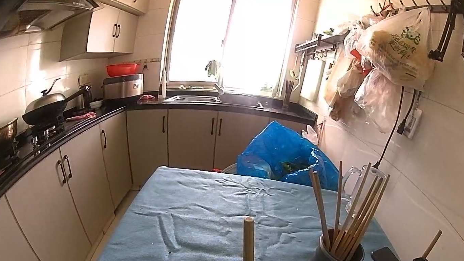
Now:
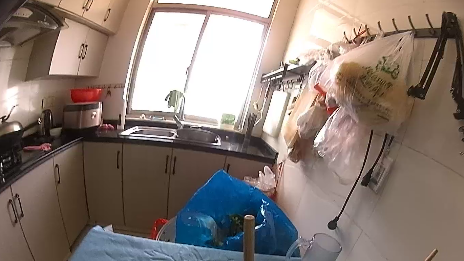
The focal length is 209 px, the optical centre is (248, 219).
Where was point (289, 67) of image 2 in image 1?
[323, 37]
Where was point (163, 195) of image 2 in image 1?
[209, 155]
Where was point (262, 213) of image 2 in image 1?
[314, 156]
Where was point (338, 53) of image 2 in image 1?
[368, 24]
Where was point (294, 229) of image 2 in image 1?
[341, 174]
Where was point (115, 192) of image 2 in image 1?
[160, 155]
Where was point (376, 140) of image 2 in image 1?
[407, 95]
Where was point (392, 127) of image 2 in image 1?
[418, 83]
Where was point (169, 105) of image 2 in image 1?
[209, 74]
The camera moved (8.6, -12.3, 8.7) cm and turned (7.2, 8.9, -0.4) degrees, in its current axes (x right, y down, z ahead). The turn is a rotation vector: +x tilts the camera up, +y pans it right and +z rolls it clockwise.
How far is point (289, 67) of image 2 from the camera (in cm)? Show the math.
Same point in image 1: (323, 37)
Lens distortion: too large to triangulate
Estimated depth ≈ 98.3 cm
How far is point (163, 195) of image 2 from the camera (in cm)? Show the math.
Same point in image 1: (209, 155)
Lens distortion: too large to triangulate
Estimated depth ≈ 141.3 cm
